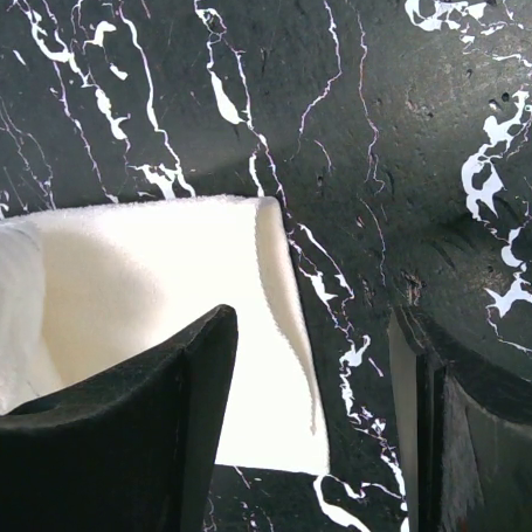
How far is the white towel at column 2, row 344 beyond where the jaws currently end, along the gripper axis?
14 millimetres.
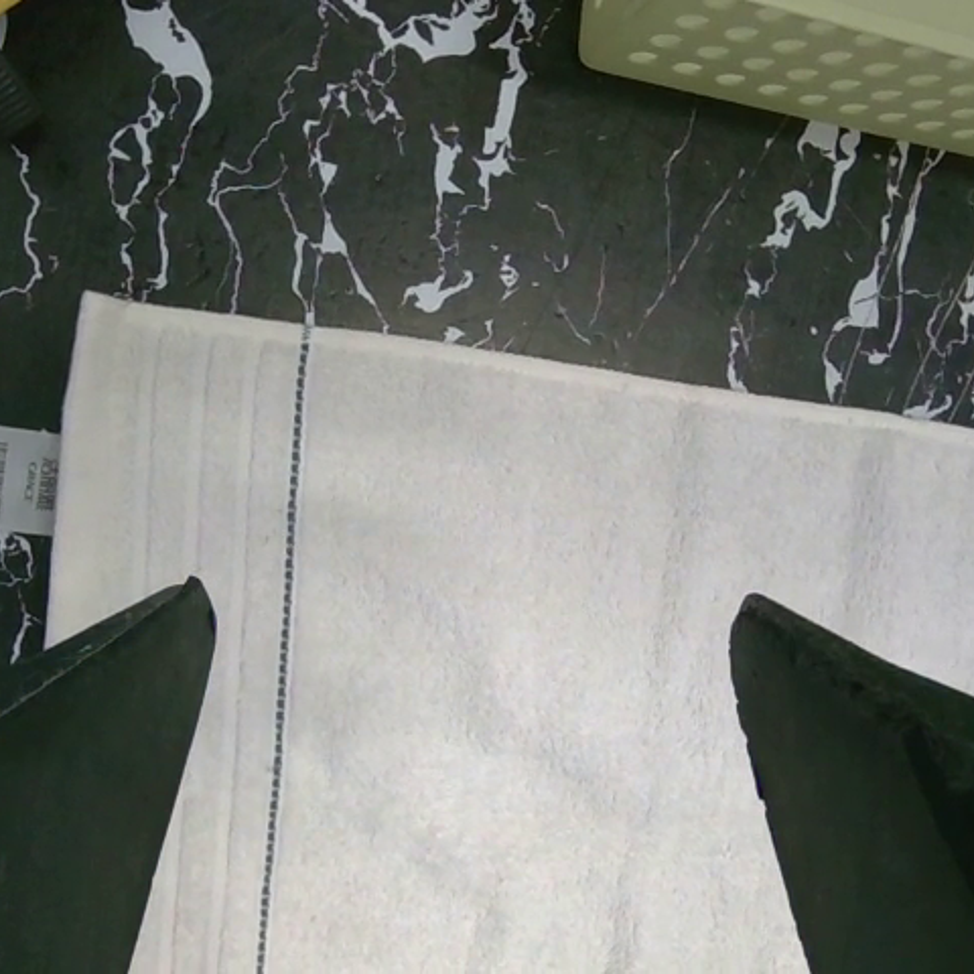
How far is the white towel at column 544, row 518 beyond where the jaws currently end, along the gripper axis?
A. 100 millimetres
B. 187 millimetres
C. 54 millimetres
A. 100 millimetres
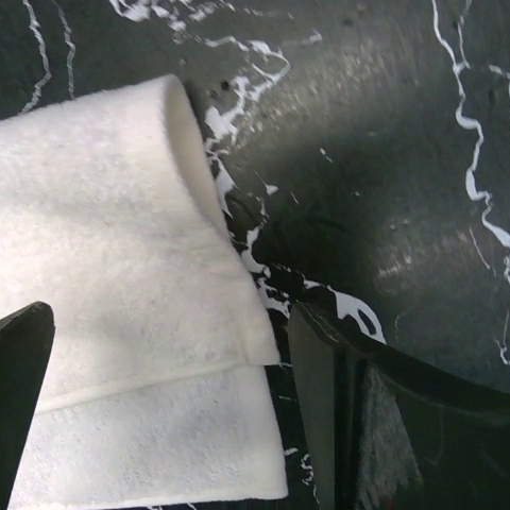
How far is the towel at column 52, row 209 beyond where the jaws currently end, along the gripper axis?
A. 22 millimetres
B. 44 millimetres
B. 44 millimetres
